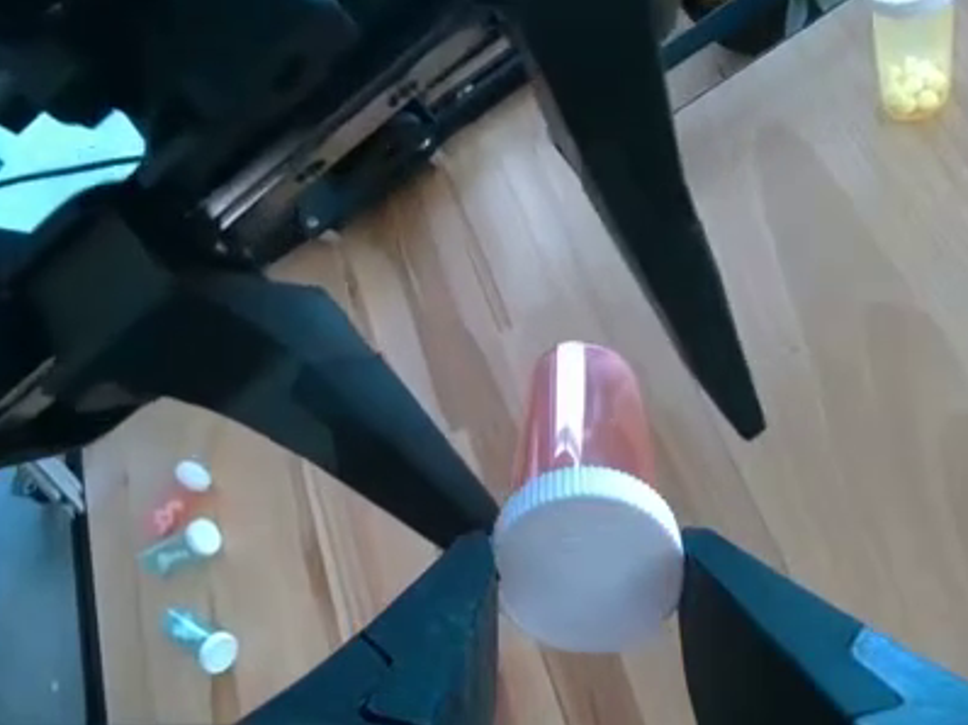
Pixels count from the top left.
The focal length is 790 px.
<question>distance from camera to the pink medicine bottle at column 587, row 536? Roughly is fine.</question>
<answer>10 centimeters.</answer>
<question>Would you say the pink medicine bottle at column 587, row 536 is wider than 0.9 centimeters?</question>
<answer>Yes</answer>
